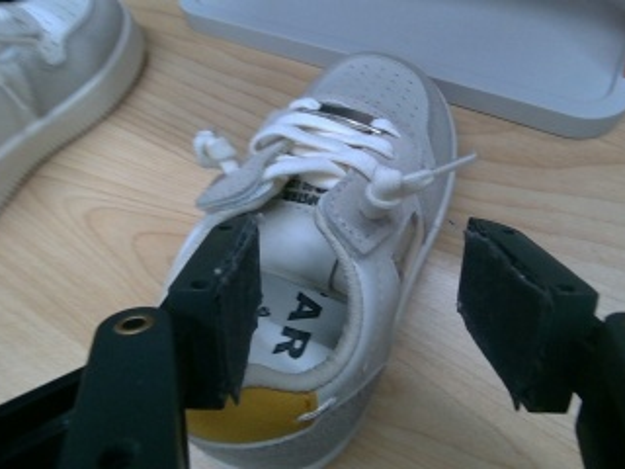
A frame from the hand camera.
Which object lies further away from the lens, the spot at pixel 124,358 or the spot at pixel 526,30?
the spot at pixel 526,30
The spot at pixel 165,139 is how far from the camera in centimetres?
21.1 centimetres
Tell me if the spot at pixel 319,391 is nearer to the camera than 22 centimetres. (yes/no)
yes
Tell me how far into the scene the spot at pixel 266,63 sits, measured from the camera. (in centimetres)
22.6 centimetres
